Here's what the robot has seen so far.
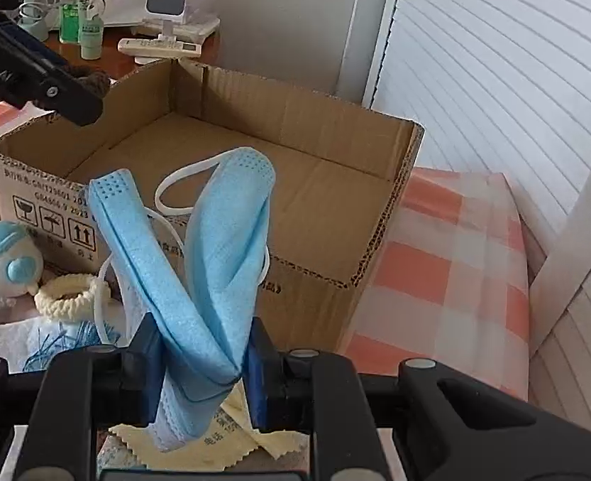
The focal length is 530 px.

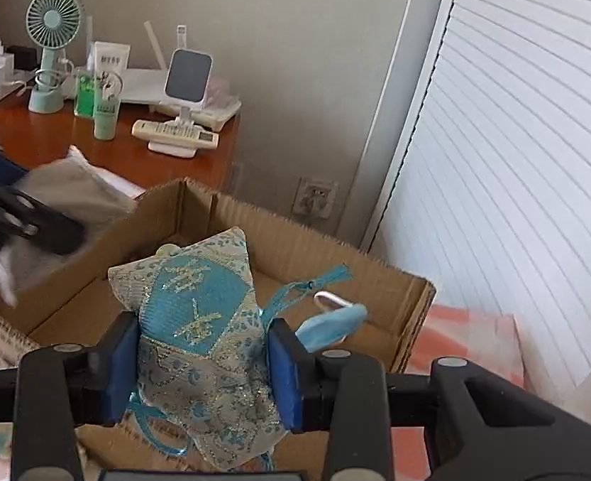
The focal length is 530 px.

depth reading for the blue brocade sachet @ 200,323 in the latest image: 5 in.
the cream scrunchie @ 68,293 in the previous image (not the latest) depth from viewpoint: 12 in.
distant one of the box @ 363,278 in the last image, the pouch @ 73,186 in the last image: The box.
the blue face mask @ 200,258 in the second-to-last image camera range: 6 in.
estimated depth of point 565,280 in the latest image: 18 in.
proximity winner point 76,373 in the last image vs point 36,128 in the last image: Point 76,373 in the last image.
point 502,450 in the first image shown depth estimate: 3 in.
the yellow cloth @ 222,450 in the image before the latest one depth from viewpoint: 9 in.
